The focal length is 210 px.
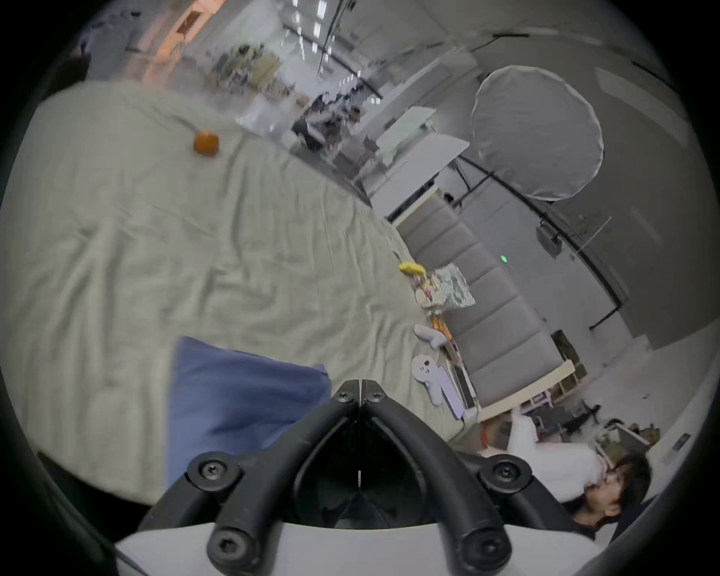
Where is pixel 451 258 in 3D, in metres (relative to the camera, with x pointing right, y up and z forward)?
(0.431, 0.146, 0.951)

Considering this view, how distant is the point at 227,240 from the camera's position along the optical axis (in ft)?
1.072

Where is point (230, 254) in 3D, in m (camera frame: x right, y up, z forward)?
(-0.220, 0.058, 0.316)

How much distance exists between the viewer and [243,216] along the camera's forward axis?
393 millimetres

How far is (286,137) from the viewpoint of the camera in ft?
8.143

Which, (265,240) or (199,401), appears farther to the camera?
(265,240)

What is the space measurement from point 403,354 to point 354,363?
0.181 m

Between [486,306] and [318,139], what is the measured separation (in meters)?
3.841

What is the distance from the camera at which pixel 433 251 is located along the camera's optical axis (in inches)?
41.00

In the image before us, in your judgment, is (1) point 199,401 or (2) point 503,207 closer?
(1) point 199,401

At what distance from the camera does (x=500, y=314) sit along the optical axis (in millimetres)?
712

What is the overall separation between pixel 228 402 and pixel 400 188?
329.8 centimetres

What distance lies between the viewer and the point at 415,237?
45.62 inches

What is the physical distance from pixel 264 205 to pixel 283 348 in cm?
37.3

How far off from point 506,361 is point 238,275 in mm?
859

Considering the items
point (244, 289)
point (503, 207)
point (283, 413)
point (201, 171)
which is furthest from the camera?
point (503, 207)

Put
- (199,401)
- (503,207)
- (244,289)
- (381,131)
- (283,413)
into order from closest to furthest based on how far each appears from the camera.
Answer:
(199,401) → (283,413) → (244,289) → (381,131) → (503,207)

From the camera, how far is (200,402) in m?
0.158

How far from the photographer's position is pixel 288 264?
0.414 metres

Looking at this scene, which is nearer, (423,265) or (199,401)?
(199,401)

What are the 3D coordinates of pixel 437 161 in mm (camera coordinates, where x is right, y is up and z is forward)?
(1064, 1753, 2485)

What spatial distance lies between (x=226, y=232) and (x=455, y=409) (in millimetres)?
710

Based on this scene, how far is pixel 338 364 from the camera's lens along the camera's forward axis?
0.349 metres
